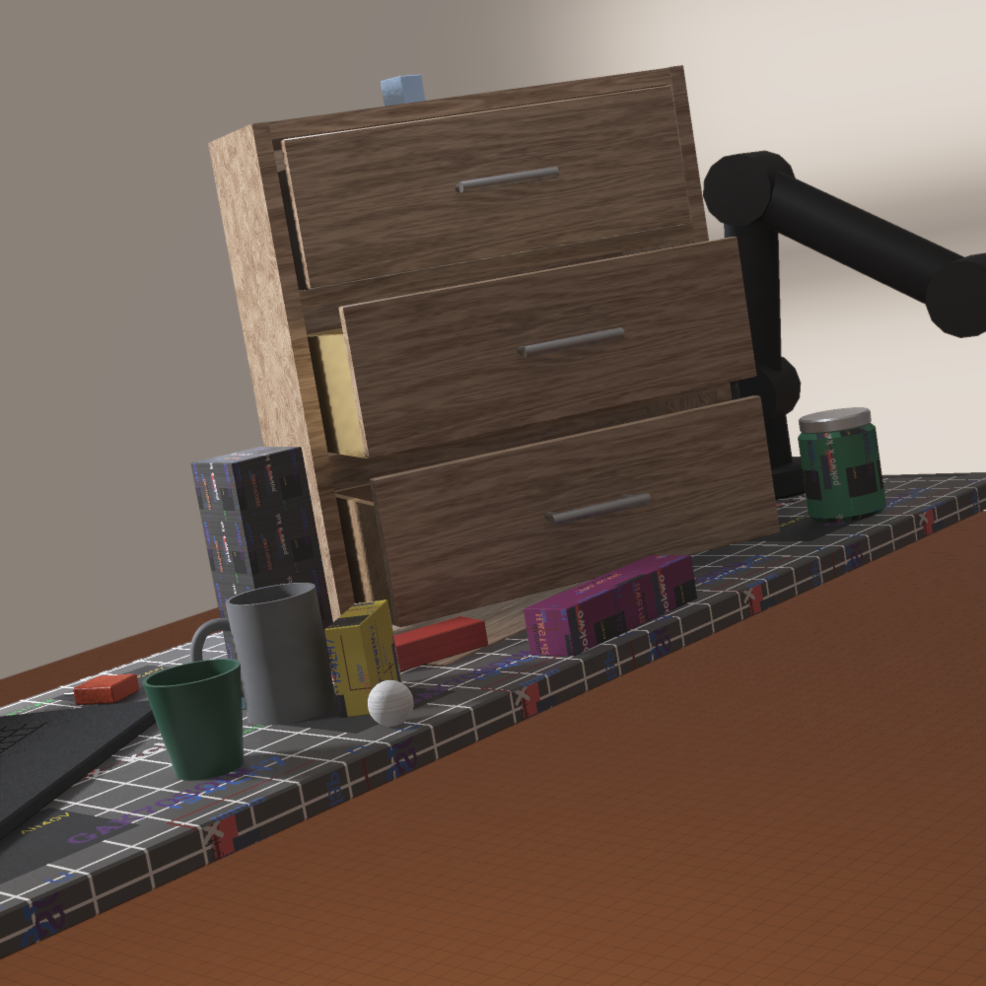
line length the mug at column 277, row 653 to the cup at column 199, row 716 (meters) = 0.14
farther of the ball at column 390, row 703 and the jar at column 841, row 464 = jar
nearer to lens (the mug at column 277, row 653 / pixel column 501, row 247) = mug at column 277, row 653
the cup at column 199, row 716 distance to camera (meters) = 1.32
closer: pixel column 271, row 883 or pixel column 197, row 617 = pixel column 271, row 883
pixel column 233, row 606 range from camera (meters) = 1.45
